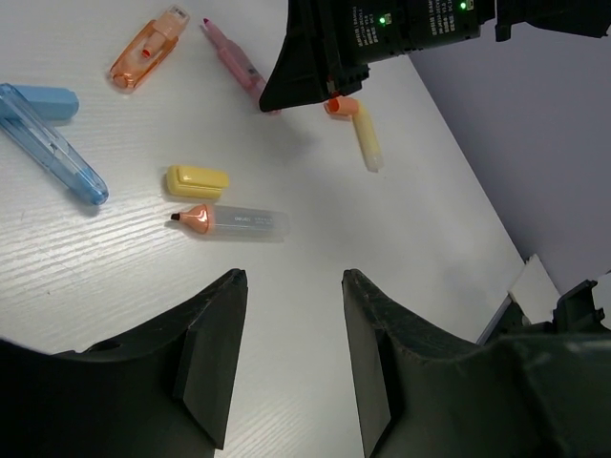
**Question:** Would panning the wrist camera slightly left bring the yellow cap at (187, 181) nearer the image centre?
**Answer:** Yes.

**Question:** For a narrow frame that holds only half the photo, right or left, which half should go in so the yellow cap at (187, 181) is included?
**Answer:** Left.

